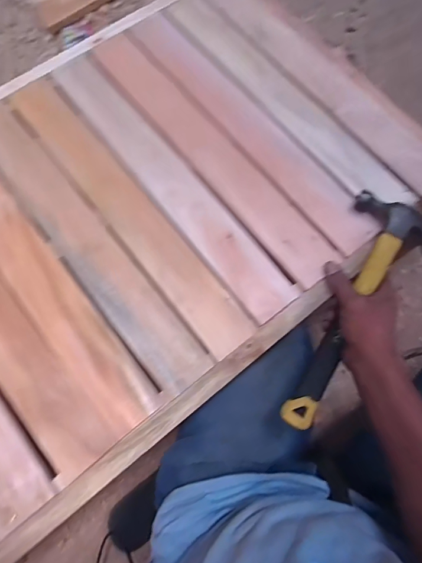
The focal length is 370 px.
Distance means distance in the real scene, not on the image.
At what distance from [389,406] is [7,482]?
1.444ft

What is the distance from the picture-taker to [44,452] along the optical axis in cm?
43.8

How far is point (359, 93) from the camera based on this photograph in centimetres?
61.1

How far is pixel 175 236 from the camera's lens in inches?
20.84

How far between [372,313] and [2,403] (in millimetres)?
465

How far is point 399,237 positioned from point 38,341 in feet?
1.64

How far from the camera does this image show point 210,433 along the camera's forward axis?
1.763 feet

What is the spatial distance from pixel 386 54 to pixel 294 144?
40.04 inches

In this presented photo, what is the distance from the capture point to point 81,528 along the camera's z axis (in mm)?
726

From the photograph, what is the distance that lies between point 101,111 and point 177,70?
0.473ft

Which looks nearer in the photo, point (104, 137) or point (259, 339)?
point (259, 339)

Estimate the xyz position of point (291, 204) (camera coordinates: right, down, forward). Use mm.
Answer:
(117, -111, 544)

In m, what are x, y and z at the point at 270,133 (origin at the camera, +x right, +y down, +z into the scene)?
(0.092, -0.227, 0.578)

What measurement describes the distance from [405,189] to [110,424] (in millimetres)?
527

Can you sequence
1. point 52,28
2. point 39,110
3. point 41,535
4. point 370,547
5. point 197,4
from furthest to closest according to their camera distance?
point 52,28
point 197,4
point 39,110
point 41,535
point 370,547

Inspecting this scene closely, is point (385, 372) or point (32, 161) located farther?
point (32, 161)

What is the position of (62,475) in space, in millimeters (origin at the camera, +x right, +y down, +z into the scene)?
(-173, 226, 434)

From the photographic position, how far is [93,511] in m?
0.73

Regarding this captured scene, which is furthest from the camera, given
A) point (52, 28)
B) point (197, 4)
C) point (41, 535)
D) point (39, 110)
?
point (52, 28)

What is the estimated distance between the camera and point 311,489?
0.46 metres

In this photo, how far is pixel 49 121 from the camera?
0.59 m

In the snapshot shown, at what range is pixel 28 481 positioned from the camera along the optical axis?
42.8 centimetres

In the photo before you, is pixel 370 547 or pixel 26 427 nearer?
pixel 370 547
